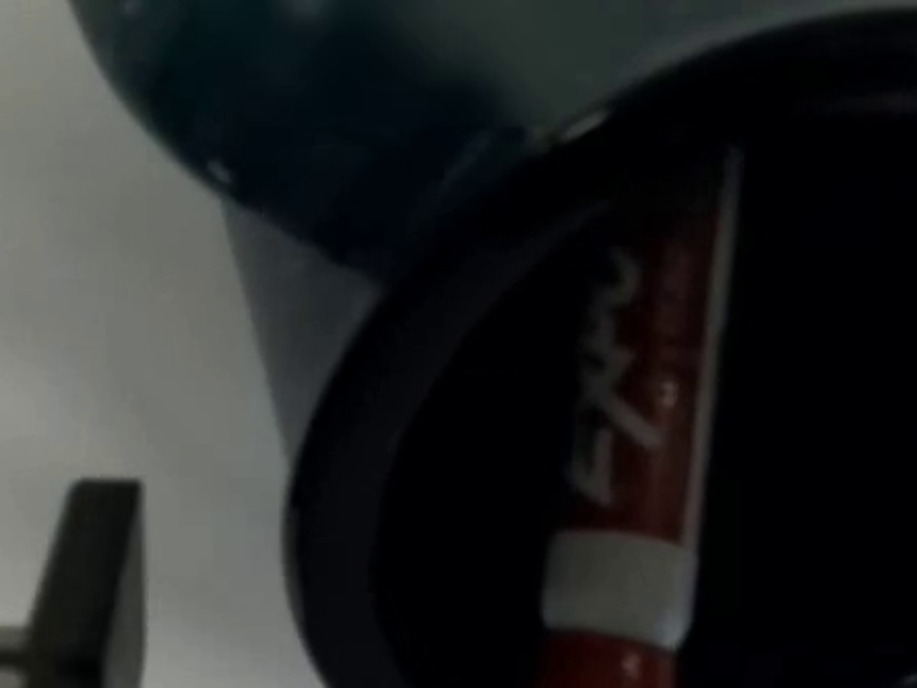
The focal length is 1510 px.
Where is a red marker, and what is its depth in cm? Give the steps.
Pixel: (618, 581)
Edges: (564, 500), (701, 514)
Size in pixels = sqrt((701 - 564)^2 + (514 - 500)^2) = 138 px
Actual size ≈ 1.6 cm
Distance = focal length * actual size / size in pixels = 1510 * 1.6 / 138 = 17.5 cm
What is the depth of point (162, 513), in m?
0.272
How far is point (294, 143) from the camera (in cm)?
14.5
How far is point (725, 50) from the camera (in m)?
0.138
